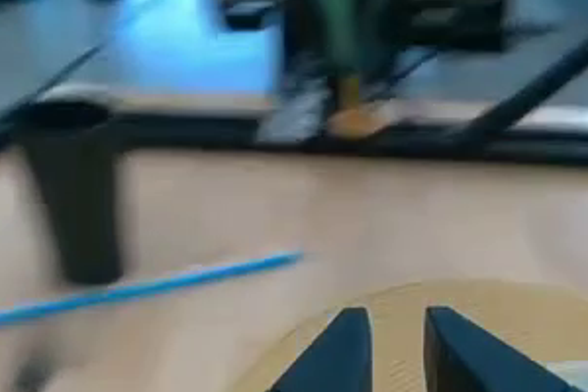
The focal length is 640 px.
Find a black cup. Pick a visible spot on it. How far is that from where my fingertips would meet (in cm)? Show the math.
Where the fingertips would meet: at (391, 329), depth ≈ 11.0 cm
Black cup: at (63, 169), depth ≈ 41.8 cm
Ahead = object depth - fingertip depth = 41.8 - 11.0 = 30.8 cm
Right of the fingertips ≈ -18.8 cm
Down from the fingertips ≈ -5.1 cm
Straight-line distance = √(ahead² + right² + down²) = √(30.8² + (-18.8)² + (-5.1)²) = 36.4 cm
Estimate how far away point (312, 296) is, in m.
0.48
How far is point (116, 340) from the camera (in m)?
0.43
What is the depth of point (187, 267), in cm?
50.6
